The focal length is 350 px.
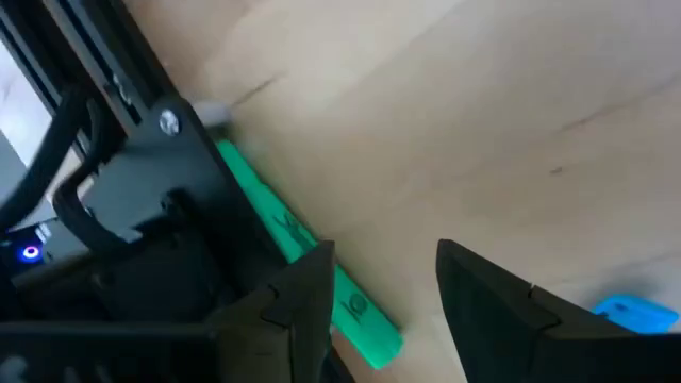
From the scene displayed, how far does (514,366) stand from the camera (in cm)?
6.4

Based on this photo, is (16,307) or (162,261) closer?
(16,307)

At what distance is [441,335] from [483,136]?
0.283 feet

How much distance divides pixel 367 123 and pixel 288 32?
48 mm

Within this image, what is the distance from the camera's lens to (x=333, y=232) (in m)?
0.16

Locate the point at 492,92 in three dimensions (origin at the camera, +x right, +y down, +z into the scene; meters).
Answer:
(0.046, -0.032, 0.105)

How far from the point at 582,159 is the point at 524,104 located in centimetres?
2.3

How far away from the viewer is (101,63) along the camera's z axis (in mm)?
173

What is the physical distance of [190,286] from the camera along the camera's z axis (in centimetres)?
13.1

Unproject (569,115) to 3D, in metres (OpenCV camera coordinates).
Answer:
(0.064, -0.023, 0.097)

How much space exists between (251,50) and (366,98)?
0.188ft

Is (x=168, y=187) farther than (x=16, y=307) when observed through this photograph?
Yes

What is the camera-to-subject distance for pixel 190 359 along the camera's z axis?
0.04 m

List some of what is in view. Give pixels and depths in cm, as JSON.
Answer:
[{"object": "green marker", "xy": [285, 226], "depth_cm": 15.4}, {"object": "blue cap", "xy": [638, 313], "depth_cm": 9.9}]

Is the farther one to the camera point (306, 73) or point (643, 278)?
point (306, 73)

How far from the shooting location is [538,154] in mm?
105

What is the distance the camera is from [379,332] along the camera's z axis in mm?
148

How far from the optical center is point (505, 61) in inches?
3.97
